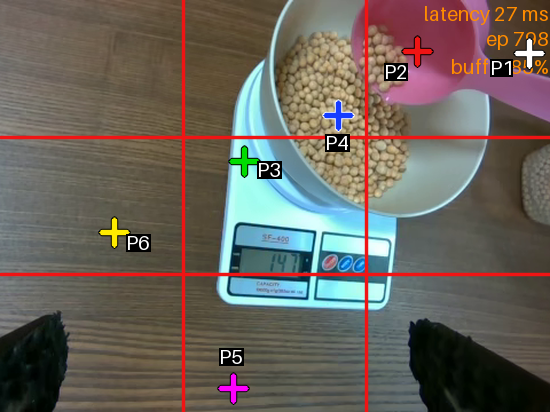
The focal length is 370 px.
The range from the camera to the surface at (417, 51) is 232 mm.
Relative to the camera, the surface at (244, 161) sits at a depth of 284 mm.
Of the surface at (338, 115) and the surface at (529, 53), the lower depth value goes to the surface at (338, 115).
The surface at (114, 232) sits 265 mm from the camera.
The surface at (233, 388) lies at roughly 284 mm from the camera.
